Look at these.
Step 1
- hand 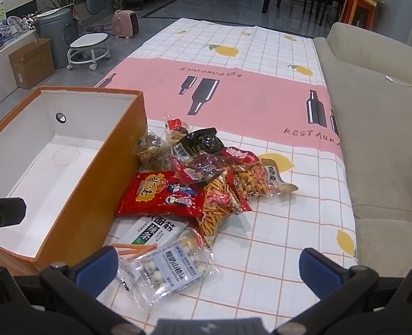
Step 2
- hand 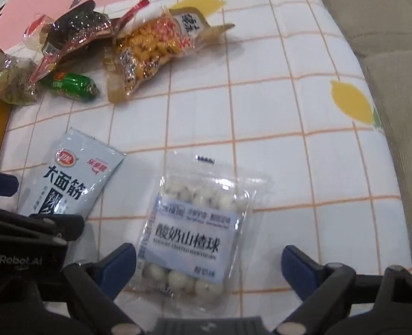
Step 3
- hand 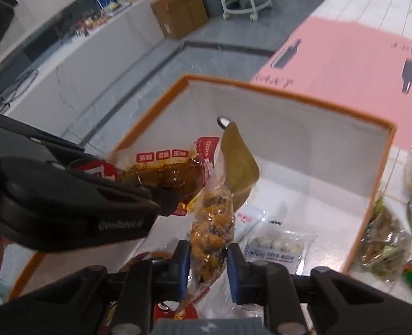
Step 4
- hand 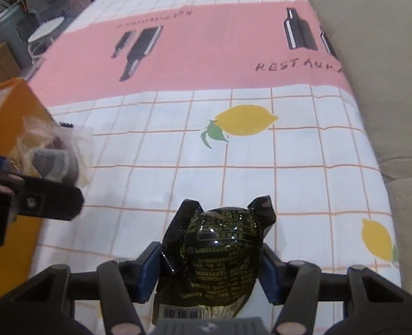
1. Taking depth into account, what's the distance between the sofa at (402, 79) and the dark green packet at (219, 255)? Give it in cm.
37.3 cm
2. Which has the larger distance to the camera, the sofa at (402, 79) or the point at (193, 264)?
the sofa at (402, 79)
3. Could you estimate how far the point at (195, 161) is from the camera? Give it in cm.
27.9 cm
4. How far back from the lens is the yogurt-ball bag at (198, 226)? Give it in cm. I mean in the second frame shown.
15.3 cm
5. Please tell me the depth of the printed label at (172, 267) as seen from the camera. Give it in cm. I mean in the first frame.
31.3 cm
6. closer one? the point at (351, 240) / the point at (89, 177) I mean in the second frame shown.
the point at (351, 240)
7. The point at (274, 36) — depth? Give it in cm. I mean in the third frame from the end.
22.1 cm
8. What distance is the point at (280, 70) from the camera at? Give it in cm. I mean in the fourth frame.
34.3 cm
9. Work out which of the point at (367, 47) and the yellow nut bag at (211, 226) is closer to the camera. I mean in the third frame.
the yellow nut bag at (211, 226)
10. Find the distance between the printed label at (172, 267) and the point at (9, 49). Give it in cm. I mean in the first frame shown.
180.9 cm
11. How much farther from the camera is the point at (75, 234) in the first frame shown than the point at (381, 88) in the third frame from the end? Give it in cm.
7.1 cm
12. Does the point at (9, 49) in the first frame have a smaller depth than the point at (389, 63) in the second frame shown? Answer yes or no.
no
